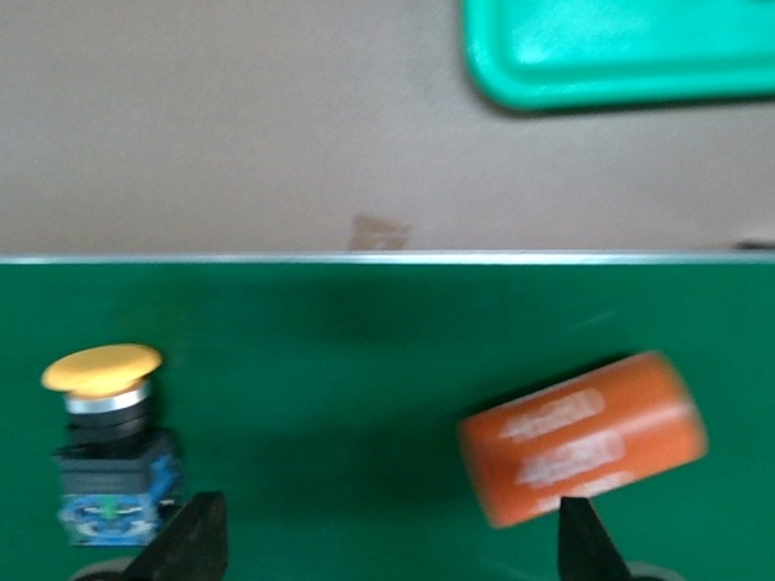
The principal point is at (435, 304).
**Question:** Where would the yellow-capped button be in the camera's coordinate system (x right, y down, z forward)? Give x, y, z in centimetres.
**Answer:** -12.8, 2.6, 21.7

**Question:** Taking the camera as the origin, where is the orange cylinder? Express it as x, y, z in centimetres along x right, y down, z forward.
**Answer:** 6.7, 4.5, 21.0

